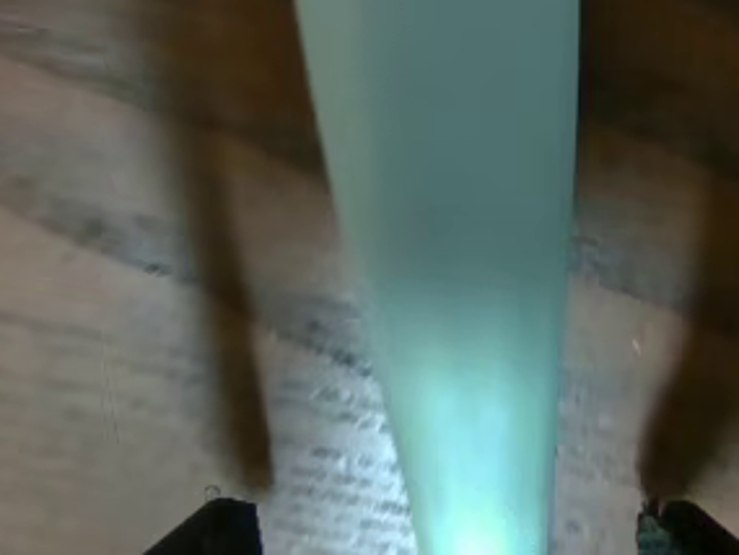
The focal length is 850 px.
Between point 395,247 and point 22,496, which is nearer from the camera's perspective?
point 395,247

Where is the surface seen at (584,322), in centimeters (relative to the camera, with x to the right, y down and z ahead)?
(2.3, 0.5, 8.7)

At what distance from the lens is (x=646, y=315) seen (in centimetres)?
8.5

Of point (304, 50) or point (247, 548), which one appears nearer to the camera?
point (304, 50)

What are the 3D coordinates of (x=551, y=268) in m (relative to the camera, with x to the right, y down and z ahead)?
(0.017, -0.001, 0.077)

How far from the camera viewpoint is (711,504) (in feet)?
0.323

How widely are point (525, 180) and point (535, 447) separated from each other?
0.097 ft

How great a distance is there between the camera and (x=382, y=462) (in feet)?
0.325

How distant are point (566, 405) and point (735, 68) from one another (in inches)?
1.58

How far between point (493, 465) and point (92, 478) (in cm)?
4.9

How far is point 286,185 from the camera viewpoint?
0.267 ft

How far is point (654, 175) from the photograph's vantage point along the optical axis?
0.077 meters

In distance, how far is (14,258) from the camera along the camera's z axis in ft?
0.289

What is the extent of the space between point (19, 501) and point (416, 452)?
0.052 metres

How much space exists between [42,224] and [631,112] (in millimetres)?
58

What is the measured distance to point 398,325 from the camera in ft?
0.263

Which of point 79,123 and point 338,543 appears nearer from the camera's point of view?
point 79,123

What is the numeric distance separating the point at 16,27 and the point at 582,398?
6.7cm

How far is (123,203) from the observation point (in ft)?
0.275

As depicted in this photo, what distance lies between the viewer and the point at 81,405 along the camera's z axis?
0.098 meters

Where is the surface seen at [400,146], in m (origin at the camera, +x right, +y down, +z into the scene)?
(0.003, -0.011, 0.071)
